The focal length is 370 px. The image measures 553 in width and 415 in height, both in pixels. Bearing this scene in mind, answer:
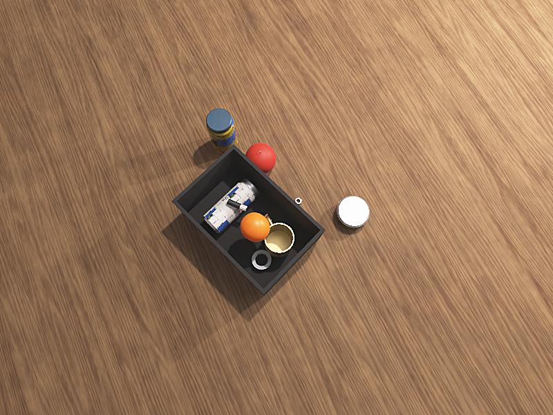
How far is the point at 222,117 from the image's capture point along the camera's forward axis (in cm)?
89.1

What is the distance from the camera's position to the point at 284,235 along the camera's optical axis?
95.6 centimetres

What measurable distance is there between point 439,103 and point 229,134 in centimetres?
61.7

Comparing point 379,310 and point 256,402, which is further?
point 379,310

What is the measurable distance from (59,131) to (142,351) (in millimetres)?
636

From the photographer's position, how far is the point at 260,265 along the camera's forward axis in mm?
940

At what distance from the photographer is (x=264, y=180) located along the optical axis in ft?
2.95

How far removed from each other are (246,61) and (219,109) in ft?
0.92

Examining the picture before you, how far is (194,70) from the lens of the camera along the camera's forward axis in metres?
1.08

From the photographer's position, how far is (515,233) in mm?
976

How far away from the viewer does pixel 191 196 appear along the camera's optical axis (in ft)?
2.96

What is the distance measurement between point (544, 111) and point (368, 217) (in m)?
0.63

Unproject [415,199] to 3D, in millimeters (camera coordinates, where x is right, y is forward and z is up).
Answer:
(373, 995, 21)

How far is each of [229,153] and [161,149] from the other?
23.9 centimetres

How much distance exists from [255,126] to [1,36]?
31.80 inches

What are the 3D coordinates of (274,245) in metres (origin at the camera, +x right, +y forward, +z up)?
(-0.004, 0.949, -0.098)

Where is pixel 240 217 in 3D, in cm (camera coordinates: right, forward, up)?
(-9.3, 97.1, -2.6)

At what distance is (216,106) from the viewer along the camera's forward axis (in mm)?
1055

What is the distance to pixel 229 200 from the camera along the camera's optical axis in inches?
35.62
